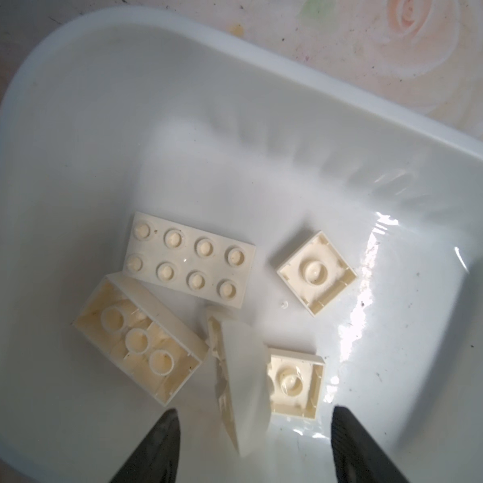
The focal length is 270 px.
the cream legos at (190,261) estimated length (cm): 6
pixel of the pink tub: not found
